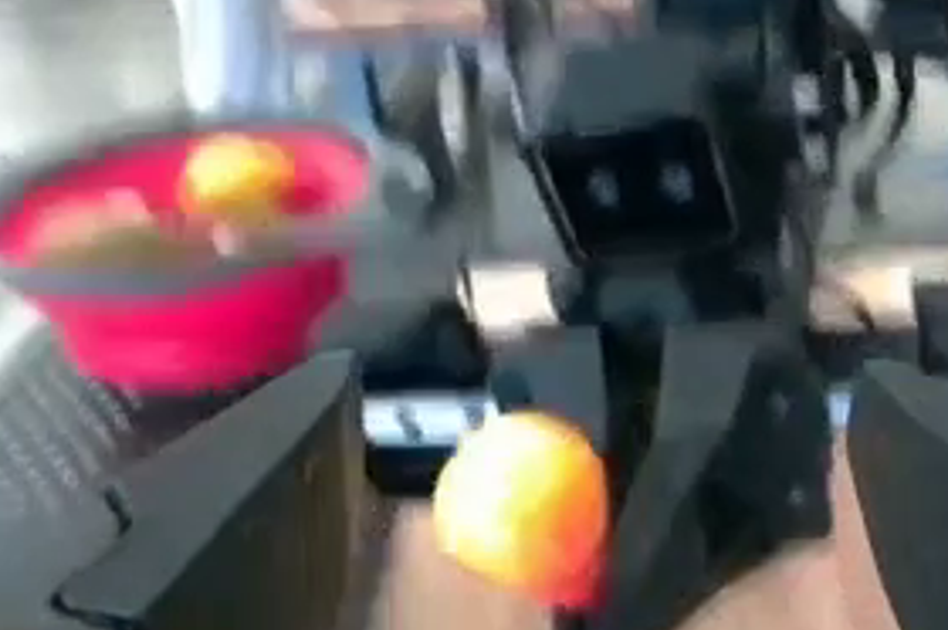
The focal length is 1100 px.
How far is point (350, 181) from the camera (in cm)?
57.9
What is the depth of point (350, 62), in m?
1.78
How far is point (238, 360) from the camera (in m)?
0.50
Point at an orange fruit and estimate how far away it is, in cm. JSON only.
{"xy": [523, 482], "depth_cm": 18.5}
